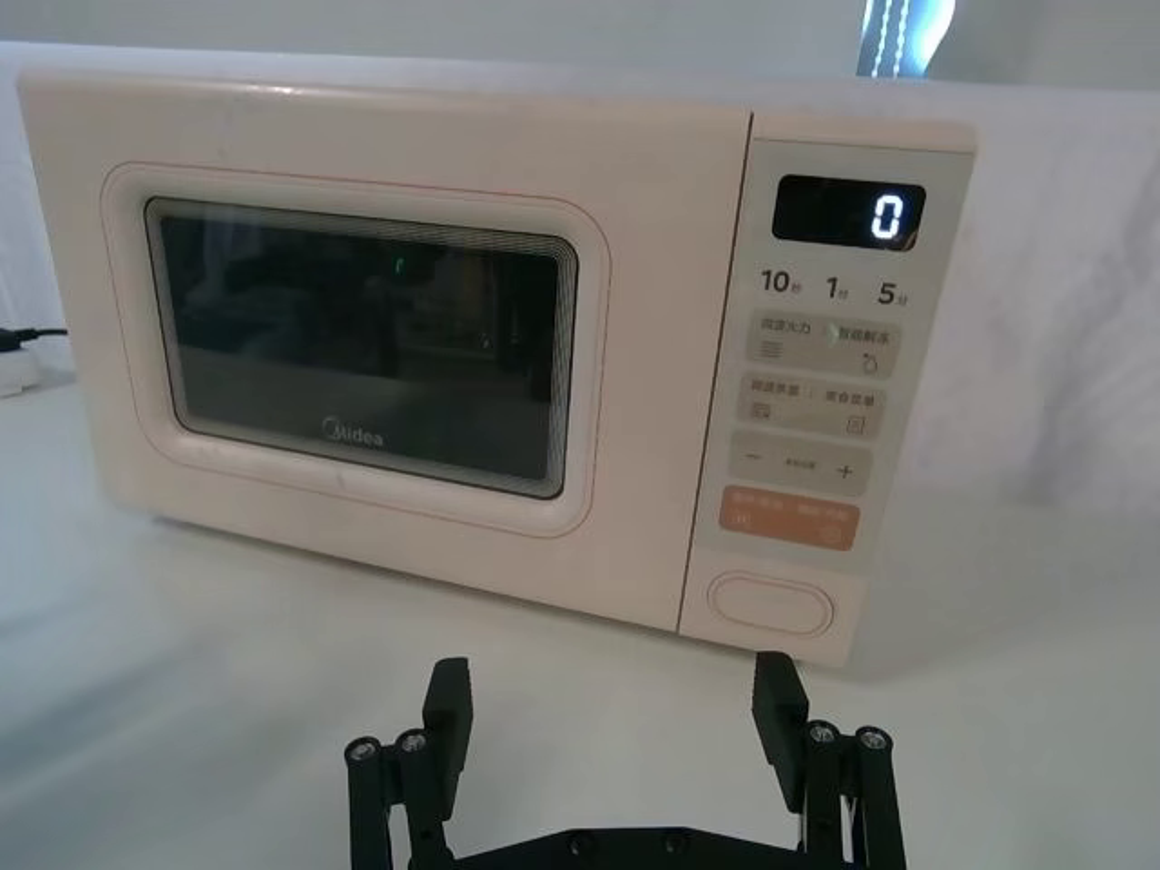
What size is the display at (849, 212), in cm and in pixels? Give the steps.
True span ≈ 5.2 cm
Opposite edges: (776, 206), (918, 218)
Span in the image = √((918 - 776)² + (218 - 206)²) = 143 px
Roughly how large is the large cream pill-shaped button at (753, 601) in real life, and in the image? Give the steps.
True span ≈ 5.7 cm
Opposite edges: (708, 593), (832, 615)
Span in the image = √((832 - 708)² + (615 - 593)²) = 126 px
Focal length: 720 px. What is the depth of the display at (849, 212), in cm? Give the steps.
Depth = focal length × true span / span in the image = 720 × 5.2 / 143 = 26.2 cm
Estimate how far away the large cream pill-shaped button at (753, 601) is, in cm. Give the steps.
Depth = focal length × true span / span in the image = 720 × 5.7 / 126 = 32.6 cm
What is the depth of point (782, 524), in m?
0.319
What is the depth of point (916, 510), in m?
0.546
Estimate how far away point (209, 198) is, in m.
0.338
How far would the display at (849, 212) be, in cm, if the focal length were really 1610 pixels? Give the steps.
Depth = focal length × true span / span in the image = 1610 × 5.2 / 143 = 58.5 cm
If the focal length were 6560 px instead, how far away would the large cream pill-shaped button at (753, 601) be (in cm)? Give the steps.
Depth = focal length × true span / span in the image = 6560 × 5.7 / 126 = 296.8 cm
